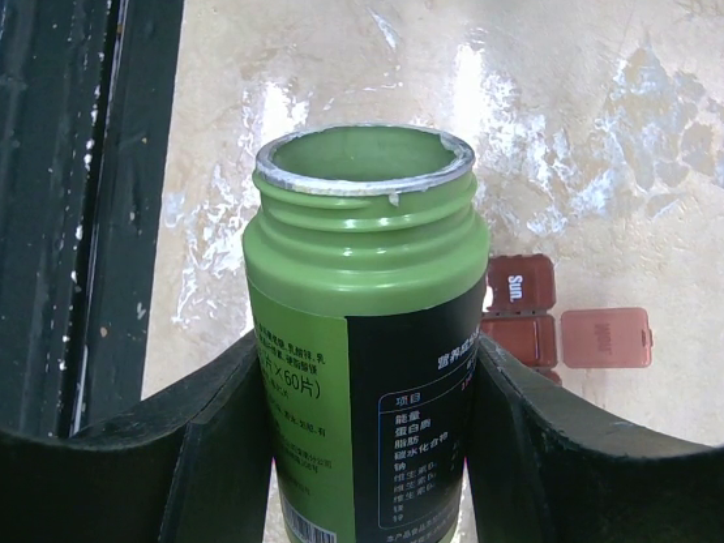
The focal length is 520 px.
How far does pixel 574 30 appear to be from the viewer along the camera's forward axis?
28.9 centimetres

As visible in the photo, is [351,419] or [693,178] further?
[693,178]

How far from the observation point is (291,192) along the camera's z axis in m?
0.080

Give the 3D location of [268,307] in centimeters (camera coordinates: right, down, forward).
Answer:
(-1.7, 0.7, 9.4)

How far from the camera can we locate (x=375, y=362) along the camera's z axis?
90 mm

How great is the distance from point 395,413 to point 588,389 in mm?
206

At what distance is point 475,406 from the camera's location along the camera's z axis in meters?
0.119

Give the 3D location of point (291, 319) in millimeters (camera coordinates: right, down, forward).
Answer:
(-12, 8, 90)

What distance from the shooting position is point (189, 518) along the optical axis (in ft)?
0.239

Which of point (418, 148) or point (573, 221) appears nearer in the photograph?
point (418, 148)

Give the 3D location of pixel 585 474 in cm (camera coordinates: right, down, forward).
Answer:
(2.7, 2.4, 6.0)

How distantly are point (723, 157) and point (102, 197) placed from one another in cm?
35.1

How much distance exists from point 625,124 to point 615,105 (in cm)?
1.3

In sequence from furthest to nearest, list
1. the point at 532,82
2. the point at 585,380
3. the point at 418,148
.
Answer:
the point at 532,82, the point at 585,380, the point at 418,148

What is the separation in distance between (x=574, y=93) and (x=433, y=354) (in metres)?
0.247

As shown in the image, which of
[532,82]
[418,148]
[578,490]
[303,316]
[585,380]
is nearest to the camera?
[578,490]

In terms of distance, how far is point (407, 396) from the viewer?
0.095 m

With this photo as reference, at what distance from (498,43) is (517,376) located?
9.67 inches

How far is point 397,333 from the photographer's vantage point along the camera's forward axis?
0.289 feet

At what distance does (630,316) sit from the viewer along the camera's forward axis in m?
0.234

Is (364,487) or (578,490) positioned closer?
(578,490)

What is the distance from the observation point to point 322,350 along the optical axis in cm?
9.0

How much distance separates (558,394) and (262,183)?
0.210 feet
